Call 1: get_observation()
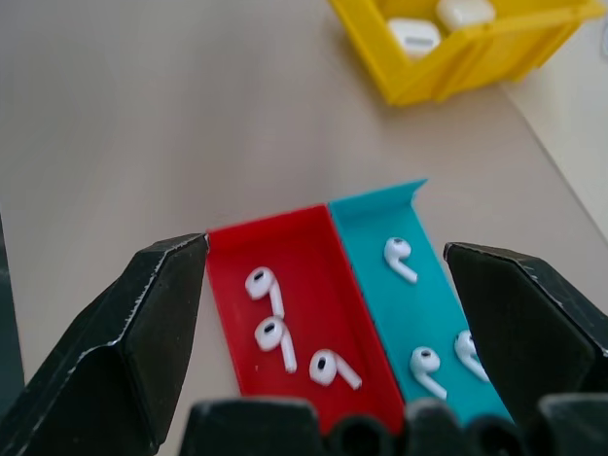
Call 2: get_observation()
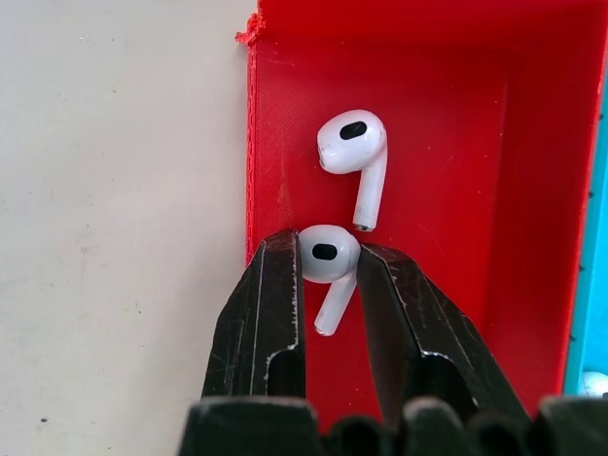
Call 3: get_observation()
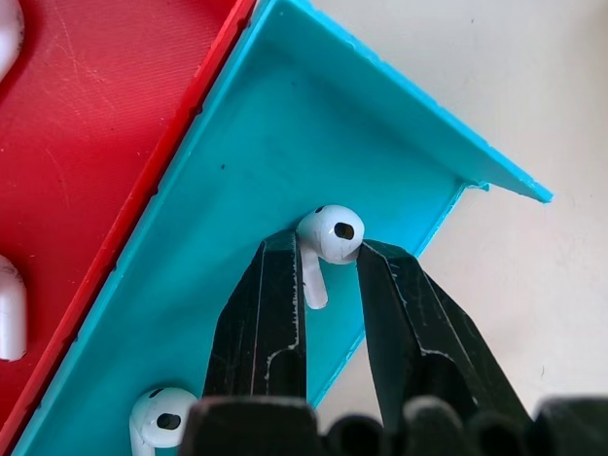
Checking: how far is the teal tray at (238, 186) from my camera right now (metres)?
It's 0.10 m away.
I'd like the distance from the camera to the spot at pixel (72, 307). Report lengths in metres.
The spot at pixel (72, 307) sits about 0.07 m away.
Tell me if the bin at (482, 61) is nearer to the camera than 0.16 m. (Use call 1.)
No.
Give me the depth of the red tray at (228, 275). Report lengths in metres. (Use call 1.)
Somewhere near 0.22 m.
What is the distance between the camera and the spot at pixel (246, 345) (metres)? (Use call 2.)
Its depth is about 0.06 m.
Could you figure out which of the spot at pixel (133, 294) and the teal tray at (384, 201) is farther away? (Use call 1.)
That would be the teal tray at (384, 201).
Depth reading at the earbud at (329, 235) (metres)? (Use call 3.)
Close to 0.09 m.
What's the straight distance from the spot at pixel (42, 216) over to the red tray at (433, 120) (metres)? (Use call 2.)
Just about 0.11 m.
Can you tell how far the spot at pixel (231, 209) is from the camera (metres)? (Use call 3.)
0.10 m, roughly.
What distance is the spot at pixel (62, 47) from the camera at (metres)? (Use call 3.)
Maybe 0.09 m.
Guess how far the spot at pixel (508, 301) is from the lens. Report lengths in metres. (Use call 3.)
0.14 m or so.
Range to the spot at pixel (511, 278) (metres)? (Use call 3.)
It's roughly 0.14 m from the lens.
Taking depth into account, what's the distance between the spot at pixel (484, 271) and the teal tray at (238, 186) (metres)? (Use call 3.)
Looks like 0.09 m.
